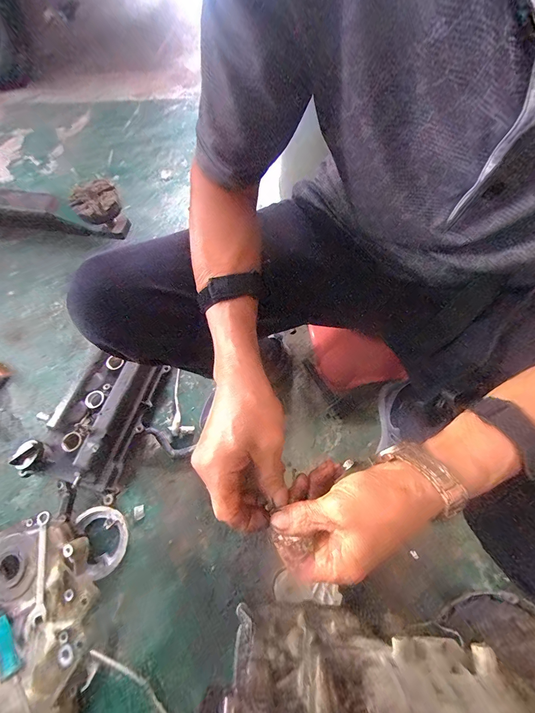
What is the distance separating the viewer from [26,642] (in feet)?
1.526

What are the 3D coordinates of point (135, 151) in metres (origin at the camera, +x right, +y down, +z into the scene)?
(-0.425, -0.662, 0.966)

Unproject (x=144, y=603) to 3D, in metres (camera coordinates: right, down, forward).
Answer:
(-0.219, 0.441, 0.532)

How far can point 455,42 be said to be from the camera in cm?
15.9

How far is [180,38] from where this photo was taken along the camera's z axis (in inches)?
50.59

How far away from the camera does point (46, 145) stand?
3.047ft

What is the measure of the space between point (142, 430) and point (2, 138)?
106.9 centimetres

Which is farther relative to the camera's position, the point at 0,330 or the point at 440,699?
the point at 0,330

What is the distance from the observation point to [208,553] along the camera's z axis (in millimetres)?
572

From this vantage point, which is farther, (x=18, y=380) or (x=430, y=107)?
(x=18, y=380)

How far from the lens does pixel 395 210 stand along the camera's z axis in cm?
26.5

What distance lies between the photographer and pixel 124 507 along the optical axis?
0.588m

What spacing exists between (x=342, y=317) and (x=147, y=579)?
1.888 ft

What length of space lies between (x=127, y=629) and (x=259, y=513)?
1.668ft

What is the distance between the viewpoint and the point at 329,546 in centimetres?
21.9

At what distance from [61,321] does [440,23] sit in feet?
2.757

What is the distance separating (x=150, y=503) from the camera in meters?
0.598

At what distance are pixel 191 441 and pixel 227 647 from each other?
1.155 ft

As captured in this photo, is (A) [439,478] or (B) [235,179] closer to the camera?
(A) [439,478]

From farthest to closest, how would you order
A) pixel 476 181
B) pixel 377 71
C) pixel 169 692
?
pixel 169 692 → pixel 476 181 → pixel 377 71

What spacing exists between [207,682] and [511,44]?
0.791m

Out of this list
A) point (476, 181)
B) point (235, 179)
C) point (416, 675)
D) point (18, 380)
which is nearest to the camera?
point (476, 181)

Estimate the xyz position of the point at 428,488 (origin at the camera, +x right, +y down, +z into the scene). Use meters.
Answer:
(0.113, 0.092, 0.209)
